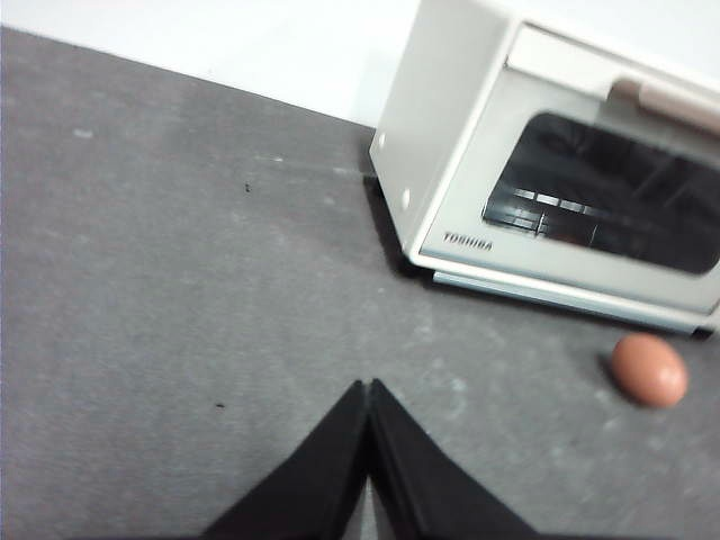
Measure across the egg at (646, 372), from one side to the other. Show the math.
Physical span ≈ 5.1 cm
Edge pixels: (624, 395), (672, 348)
Apparent span = √((672 - 624)² + (395 - 348)²) = 67 px
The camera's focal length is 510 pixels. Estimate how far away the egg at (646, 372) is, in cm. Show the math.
Distance = focal length × physical span / apparent span = 510 × 5.1 / 67 = 38.8 cm
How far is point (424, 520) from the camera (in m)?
0.067
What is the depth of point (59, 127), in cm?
43.6
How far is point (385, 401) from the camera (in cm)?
10.6
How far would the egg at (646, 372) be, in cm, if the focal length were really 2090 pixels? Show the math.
Distance = focal length × physical span / apparent span = 2090 × 5.1 / 67 = 159.1 cm
